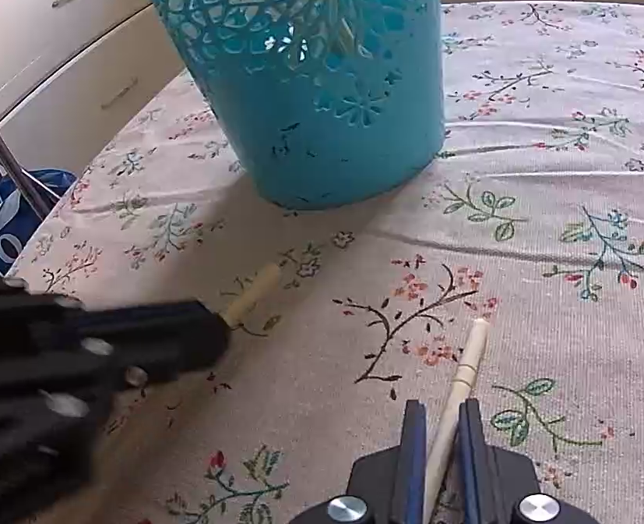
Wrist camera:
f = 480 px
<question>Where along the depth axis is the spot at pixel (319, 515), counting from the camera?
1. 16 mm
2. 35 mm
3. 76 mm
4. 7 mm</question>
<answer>3.</answer>
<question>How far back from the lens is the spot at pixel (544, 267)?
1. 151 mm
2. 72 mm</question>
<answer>1.</answer>
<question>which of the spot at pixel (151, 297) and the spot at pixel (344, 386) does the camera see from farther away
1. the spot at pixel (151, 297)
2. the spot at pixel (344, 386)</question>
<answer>1.</answer>
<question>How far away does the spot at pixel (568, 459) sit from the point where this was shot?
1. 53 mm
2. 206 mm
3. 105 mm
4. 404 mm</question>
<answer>3.</answer>
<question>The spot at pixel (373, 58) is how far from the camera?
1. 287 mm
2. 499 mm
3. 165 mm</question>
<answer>3.</answer>
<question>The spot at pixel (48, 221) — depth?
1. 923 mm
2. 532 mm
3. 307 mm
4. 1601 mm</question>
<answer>3.</answer>
